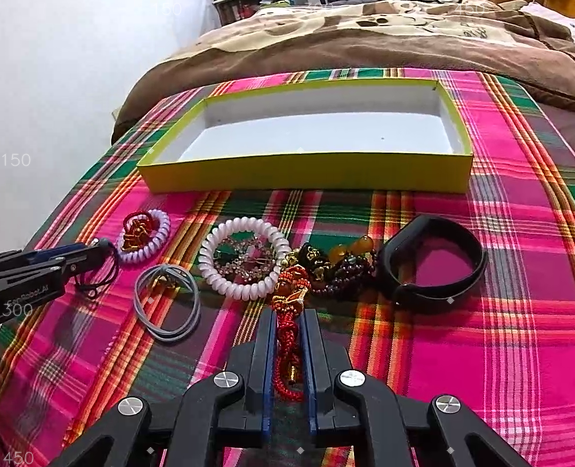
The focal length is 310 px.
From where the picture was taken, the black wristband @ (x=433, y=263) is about 167 mm away.
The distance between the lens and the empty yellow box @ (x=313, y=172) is 221 mm.
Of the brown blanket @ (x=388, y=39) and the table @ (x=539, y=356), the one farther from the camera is the brown blanket.
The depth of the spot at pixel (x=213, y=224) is 232 mm.
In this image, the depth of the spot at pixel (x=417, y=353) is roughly 134 mm.
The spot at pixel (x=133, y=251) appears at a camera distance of 224 mm.
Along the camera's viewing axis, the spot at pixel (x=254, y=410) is 66 mm out.
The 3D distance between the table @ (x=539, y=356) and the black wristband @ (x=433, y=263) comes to 85 mm.
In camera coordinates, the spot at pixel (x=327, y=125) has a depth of 299 mm.
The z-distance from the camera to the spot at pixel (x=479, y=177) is 208 mm.
